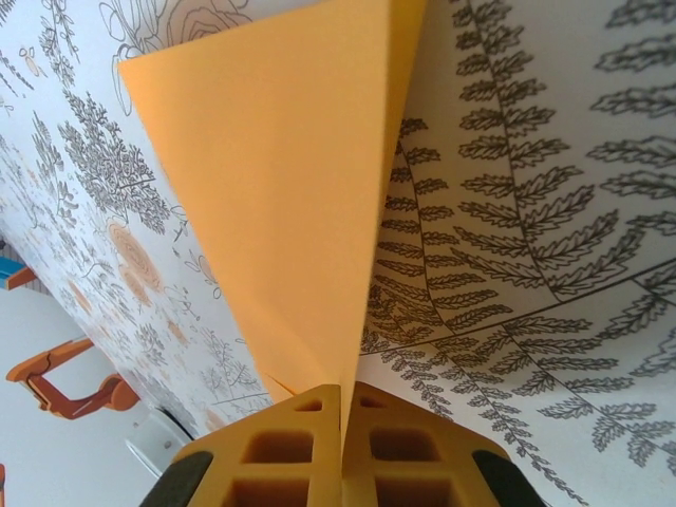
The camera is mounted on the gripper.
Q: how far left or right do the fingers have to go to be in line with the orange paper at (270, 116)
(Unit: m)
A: Left by 0.013m
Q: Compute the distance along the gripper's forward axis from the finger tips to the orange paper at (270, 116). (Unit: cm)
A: 1.2cm
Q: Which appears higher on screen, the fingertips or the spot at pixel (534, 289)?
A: The spot at pixel (534, 289)
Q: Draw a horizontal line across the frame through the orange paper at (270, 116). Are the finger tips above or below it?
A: Below
